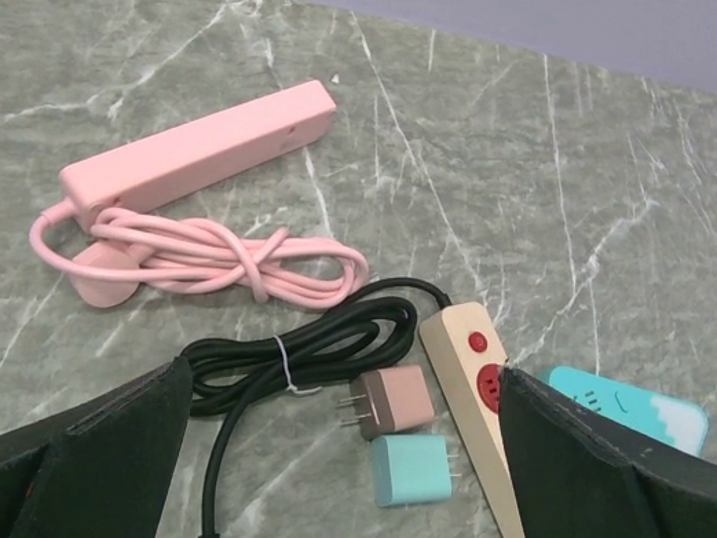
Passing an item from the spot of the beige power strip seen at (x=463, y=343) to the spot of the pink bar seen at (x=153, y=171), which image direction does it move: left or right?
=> Left
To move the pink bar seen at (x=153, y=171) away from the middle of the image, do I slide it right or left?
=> Left
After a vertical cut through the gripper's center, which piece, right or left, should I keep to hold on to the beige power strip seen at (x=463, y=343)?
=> Right
